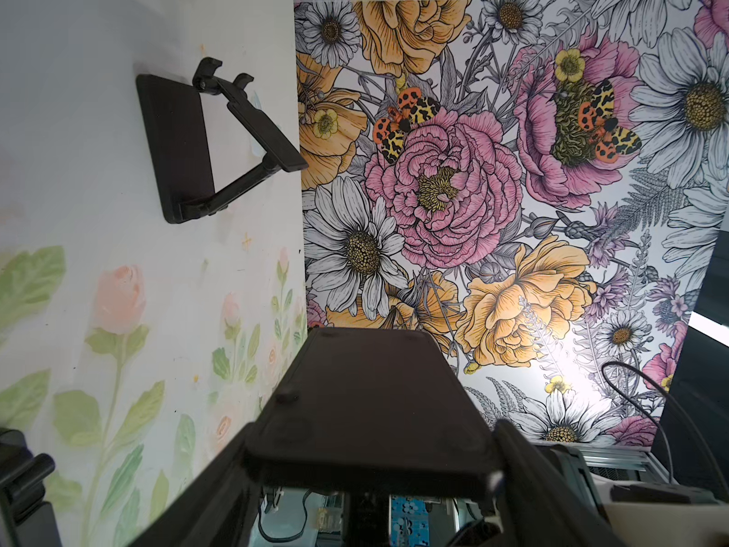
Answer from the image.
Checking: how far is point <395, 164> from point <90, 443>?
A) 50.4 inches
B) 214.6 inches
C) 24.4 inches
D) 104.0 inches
C
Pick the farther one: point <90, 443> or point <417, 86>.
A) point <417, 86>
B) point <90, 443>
A
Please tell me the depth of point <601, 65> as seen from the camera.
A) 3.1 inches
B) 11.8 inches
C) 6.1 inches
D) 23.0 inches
D
